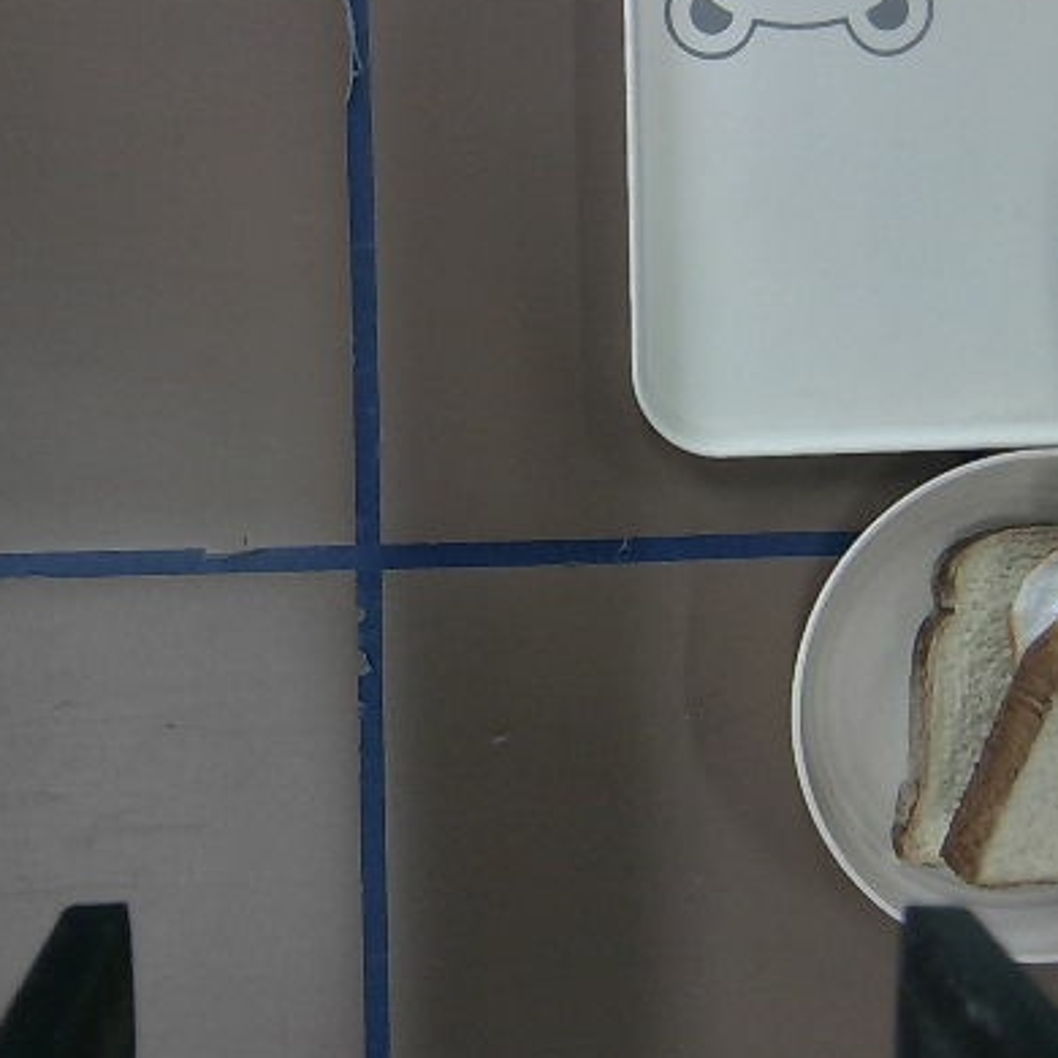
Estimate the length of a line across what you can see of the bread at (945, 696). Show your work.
Real size ≈ 12.4 cm
Edges: (895, 818), (1016, 527)
Size in pixels = sqrt((1016 - 895)^2 + (818 - 527)^2) = 315 px
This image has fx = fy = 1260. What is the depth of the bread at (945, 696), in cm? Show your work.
Depth = focal length * real size / size in pixels = 1260 * 12.4 / 315 = 49.6 cm
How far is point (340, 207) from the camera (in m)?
0.488
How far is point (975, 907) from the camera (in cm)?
50.0
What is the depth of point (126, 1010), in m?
0.145
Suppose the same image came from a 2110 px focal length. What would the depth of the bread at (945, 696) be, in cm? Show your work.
Depth = focal length * real size / size in pixels = 2110 * 12.4 / 315 = 83.1 cm
